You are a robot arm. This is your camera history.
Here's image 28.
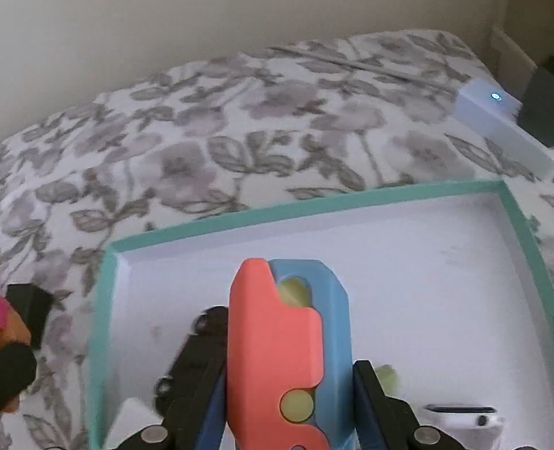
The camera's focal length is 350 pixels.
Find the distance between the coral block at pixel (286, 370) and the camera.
Approximately 0.095m.

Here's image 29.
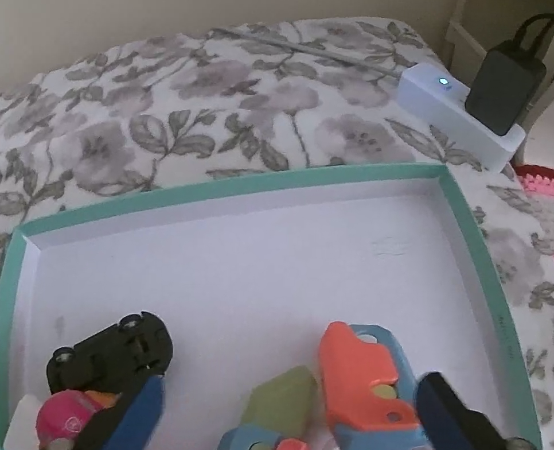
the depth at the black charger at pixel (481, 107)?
Approximately 0.226m.

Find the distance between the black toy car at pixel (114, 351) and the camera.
Approximately 0.150m.

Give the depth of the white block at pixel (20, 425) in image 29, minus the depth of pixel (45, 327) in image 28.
-0.117m.

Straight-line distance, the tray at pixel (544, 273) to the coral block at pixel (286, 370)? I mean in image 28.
Approximately 0.180m.

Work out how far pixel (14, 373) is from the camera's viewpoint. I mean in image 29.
Approximately 0.155m.

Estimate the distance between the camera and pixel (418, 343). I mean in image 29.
Approximately 0.173m.

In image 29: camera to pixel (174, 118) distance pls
Approximately 0.262m.

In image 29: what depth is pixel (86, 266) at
Approximately 0.202m.

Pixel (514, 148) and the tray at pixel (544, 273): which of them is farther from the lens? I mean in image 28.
Pixel (514, 148).

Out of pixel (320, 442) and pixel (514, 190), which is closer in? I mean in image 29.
Pixel (320, 442).

